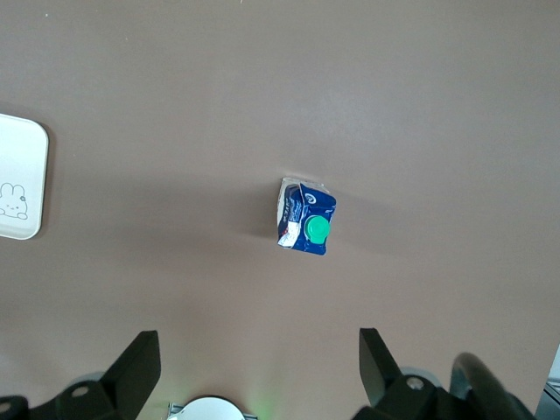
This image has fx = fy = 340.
Which gripper-frame move puts the fingers right at the green cap?
1) right: 6cm / up: 1cm / forward: 27cm
2) left: 6cm / up: 1cm / forward: 27cm
Answer: 1
